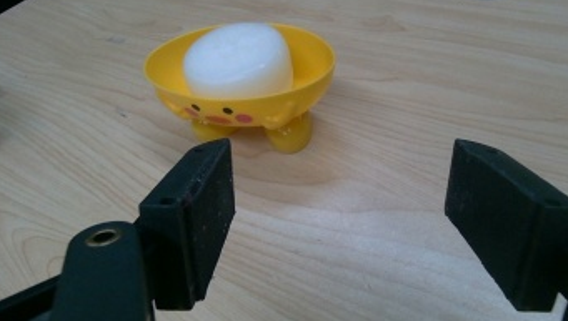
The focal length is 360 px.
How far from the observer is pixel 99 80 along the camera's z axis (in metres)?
0.347

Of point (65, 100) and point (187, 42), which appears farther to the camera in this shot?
point (65, 100)

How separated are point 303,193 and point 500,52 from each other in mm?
186

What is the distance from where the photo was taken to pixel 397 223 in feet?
0.635

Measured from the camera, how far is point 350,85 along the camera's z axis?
0.269 m

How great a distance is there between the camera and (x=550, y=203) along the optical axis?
0.217 feet

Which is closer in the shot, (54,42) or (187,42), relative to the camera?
(187,42)

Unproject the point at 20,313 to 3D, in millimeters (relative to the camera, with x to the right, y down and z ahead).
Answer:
(-44, 26, 64)

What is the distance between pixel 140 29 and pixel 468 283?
386 millimetres

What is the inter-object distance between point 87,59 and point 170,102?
0.210m

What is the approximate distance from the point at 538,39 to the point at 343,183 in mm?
196

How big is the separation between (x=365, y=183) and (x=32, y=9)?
1.674 ft

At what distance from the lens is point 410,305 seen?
167 mm

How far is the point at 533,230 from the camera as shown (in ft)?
0.221

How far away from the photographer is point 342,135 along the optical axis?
0.790 ft

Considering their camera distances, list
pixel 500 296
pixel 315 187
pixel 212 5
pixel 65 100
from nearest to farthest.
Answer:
pixel 500 296
pixel 315 187
pixel 65 100
pixel 212 5

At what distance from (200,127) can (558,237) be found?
224mm

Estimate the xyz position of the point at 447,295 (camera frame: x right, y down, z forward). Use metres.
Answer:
(0.077, 0.064, 0.166)

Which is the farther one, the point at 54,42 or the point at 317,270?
the point at 54,42

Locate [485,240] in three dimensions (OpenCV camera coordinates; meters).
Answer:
(0.048, 0.019, 0.083)

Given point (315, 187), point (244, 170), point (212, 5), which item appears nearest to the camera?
point (315, 187)

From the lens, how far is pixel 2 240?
24.9 cm

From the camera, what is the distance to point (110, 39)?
1.297 ft
